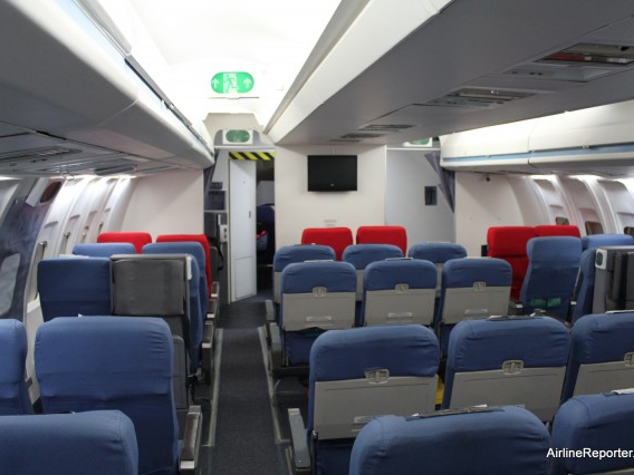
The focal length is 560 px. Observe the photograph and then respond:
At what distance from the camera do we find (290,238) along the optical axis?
9830 millimetres

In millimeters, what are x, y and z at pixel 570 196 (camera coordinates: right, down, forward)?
(4197, -673, 9163)

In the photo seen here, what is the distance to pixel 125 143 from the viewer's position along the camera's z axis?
3.73 metres

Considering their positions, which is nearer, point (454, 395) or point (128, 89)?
point (128, 89)

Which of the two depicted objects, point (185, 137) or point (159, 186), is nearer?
point (185, 137)

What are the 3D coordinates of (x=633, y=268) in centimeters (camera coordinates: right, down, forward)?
(269, 26, 472)

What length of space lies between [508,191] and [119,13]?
10.2m

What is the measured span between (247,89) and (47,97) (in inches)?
294

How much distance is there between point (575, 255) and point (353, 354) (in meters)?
4.95

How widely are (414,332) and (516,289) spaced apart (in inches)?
222

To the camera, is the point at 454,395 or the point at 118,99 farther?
the point at 454,395

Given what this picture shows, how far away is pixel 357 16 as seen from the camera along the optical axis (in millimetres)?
2695

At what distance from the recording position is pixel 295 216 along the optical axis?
32.1 ft

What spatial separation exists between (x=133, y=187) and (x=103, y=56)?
334 inches

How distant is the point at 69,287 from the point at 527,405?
341 centimetres

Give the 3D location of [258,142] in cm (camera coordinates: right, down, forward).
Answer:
(-110, -178, 1040)

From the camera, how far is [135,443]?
182cm

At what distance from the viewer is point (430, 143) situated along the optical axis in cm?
1170

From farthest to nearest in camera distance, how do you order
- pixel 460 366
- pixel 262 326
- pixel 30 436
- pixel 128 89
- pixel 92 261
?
pixel 262 326
pixel 92 261
pixel 460 366
pixel 128 89
pixel 30 436

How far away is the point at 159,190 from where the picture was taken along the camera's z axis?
10.1 m

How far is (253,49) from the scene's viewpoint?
28.3 ft

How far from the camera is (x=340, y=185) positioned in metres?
9.74

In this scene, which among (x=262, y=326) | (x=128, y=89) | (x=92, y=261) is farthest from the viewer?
(x=262, y=326)
